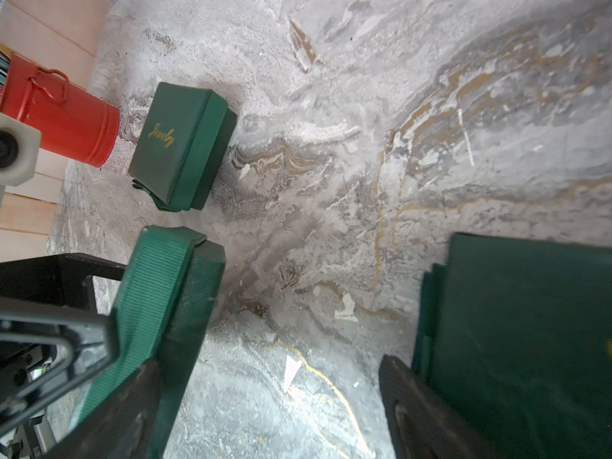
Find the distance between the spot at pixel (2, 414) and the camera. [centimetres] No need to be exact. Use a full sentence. The distance from the camera to the spot at pixel (2, 414) is 7 cm.
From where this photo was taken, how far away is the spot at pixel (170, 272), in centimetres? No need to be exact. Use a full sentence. The distance from the camera to the spot at pixel (170, 272) is 9 cm.
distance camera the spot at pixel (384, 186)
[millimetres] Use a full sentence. In camera coordinates, the spot at pixel (384, 186) has a depth of 142 mm.
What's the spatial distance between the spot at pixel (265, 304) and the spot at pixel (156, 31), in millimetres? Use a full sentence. The spot at pixel (265, 304) and the spot at pixel (156, 31) sit about 379 mm from each other.
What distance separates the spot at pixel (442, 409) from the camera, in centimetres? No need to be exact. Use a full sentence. Seen from the camera, the spot at pixel (442, 409) lies at a depth of 7 cm.
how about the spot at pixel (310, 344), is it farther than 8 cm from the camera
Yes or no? yes
